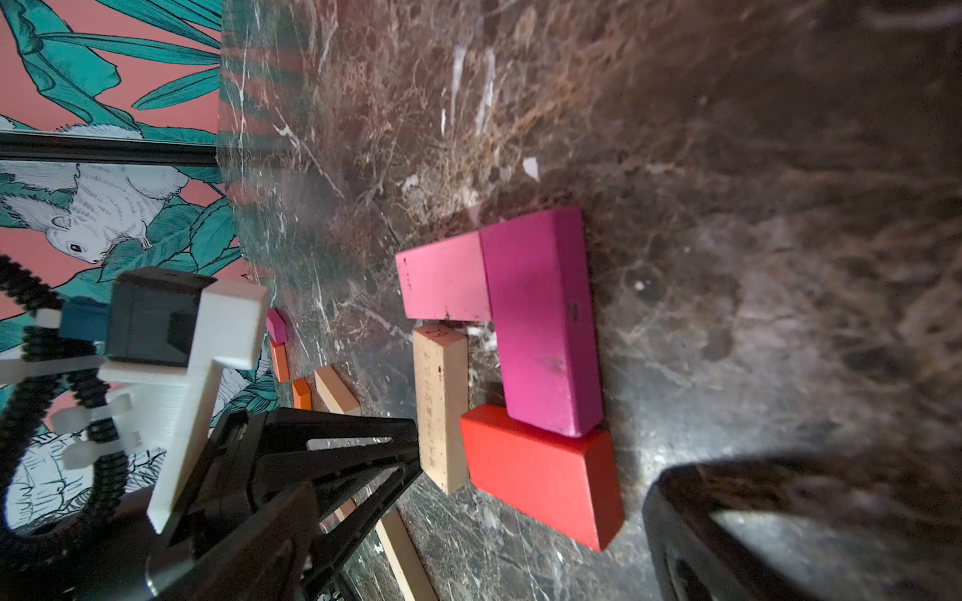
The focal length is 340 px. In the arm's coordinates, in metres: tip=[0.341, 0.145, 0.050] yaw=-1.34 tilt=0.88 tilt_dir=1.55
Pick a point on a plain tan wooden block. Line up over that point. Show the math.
Plain tan wooden block: pixel (439, 343)
Going straight down, the gripper lands at: (534, 462)
Offset right in the picture ≈ -0.053 m
Offset up in the picture ≈ 0.023 m
Picture right, in the arm's axes = (cos(yaw), sin(yaw)) = (cos(-1.34), sin(-1.34)) = (0.229, -0.973)
Picture up, in the arm's axes = (-sin(yaw), cos(yaw)) = (0.973, 0.229)
Move = offset right * picture right + offset up * picture up = -0.053 * (0.229, -0.973) + 0.023 * (0.973, 0.229) = (0.010, 0.057) m
Target = tip + move = (0.341, 0.145) + (0.010, 0.057) = (0.351, 0.202) m
Distance to move = sqrt(0.010^2 + 0.057^2) = 0.058 m
Lined up before the move (within 0.02 m)? 0.058 >= 0.02, so no
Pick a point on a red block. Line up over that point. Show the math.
Red block: pixel (552, 474)
Going straight down, the gripper lands at: (534, 462)
Offset right in the picture ≈ 0.007 m
Offset up in the picture ≈ 0.000 m
Picture right, in the arm's axes = (cos(yaw), sin(yaw)) = (cos(-1.34), sin(-1.34)) = (0.229, -0.973)
Picture up, in the arm's axes = (-sin(yaw), cos(yaw)) = (0.973, 0.229)
Move = offset right * picture right + offset up * picture up = 0.007 * (0.229, -0.973) + 0.000 * (0.973, 0.229) = (0.002, -0.007) m
Target = tip + move = (0.341, 0.145) + (0.002, -0.007) = (0.343, 0.138) m
Distance to move = sqrt(0.002^2 + (-0.007)^2) = 0.007 m
Lined up before the move (within 0.02 m)? 0.007 < 0.02, so yes
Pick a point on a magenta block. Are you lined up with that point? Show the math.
Magenta block: pixel (536, 257)
Going straight down, the gripper lands at: (534, 462)
Offset right in the picture ≈ -0.002 m
Offset up in the picture ≈ 0.062 m
Picture right, in the arm's axes = (cos(yaw), sin(yaw)) = (cos(-1.34), sin(-1.34)) = (0.229, -0.973)
Picture up, in the arm's axes = (-sin(yaw), cos(yaw)) = (0.973, 0.229)
Move = offset right * picture right + offset up * picture up = -0.002 * (0.229, -0.973) + 0.062 * (0.973, 0.229) = (0.060, 0.016) m
Target = tip + move = (0.341, 0.145) + (0.060, 0.016) = (0.401, 0.161) m
Distance to move = sqrt(0.060^2 + 0.016^2) = 0.062 m
Lined up (within 0.02 m)? 0.062 >= 0.02, so no
